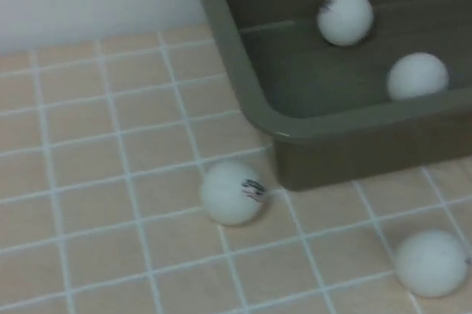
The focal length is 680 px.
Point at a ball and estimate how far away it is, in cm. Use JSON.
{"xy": [345, 15], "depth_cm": 49.4}
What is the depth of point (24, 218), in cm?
41.7
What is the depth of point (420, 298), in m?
0.39
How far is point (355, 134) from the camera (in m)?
0.35
